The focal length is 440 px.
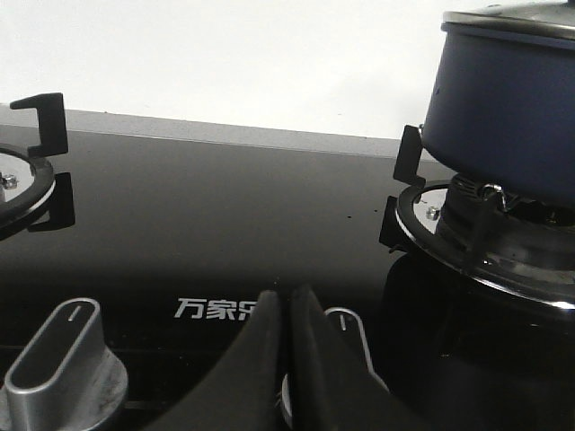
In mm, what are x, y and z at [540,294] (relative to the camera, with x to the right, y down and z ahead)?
(152, 59, 269)

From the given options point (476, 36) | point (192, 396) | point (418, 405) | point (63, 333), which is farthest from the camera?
point (476, 36)

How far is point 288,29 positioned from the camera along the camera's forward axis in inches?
20.38

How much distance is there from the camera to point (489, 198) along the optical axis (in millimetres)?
260

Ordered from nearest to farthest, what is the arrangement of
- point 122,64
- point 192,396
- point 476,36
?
point 192,396, point 476,36, point 122,64

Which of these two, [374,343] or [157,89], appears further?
[157,89]

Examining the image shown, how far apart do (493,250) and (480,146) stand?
0.074m

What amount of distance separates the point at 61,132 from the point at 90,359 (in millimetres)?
269

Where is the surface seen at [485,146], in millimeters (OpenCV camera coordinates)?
(116, -30, 261)

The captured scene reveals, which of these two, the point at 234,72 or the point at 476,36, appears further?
the point at 234,72

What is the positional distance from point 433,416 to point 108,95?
1.612 ft

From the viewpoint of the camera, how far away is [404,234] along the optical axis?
13.12 inches

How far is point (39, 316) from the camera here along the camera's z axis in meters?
0.218

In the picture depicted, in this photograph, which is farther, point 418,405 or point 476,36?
point 476,36

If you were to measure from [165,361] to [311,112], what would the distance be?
1.358 ft

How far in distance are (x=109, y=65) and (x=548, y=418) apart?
521 mm

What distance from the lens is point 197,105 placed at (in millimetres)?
547

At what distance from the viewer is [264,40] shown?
1.710 ft

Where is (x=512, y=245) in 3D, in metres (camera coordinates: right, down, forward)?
(0.144, 0.031, 0.288)

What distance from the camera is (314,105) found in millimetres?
559

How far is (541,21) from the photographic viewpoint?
225 millimetres

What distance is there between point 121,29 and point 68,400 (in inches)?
17.82

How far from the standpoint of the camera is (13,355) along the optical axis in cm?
19.5
